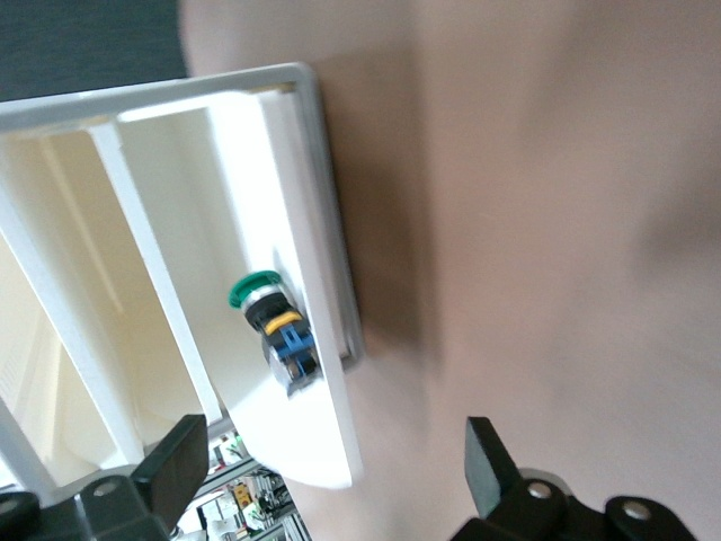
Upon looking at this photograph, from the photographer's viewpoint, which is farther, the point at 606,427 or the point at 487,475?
the point at 606,427

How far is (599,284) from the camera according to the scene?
186 mm

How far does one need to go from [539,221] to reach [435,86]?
0.092 metres

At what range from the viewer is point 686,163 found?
14.3 cm

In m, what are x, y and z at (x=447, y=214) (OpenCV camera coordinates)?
(0.049, -0.036, 0.258)

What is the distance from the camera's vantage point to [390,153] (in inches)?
11.34

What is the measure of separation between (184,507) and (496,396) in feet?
0.655

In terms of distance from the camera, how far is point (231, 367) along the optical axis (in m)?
0.395

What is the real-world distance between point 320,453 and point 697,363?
244mm

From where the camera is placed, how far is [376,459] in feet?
1.719

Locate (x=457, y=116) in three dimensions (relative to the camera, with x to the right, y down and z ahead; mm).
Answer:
(49, -82, 225)

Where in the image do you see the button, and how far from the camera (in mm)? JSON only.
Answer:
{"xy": [276, 321], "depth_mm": 351}

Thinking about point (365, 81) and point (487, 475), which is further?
point (365, 81)

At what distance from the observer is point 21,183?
0.283 metres

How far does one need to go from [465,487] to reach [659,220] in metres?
0.272

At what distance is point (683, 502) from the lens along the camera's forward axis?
0.186m

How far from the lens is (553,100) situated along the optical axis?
176 mm

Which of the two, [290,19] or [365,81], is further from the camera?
[290,19]
